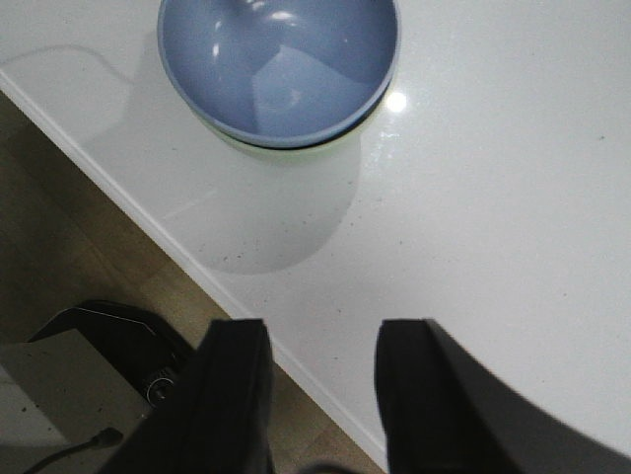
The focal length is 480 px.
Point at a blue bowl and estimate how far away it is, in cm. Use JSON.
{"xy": [279, 73], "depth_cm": 34.2}
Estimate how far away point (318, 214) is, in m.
0.330
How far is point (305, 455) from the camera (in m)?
1.023
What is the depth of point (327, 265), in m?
0.320
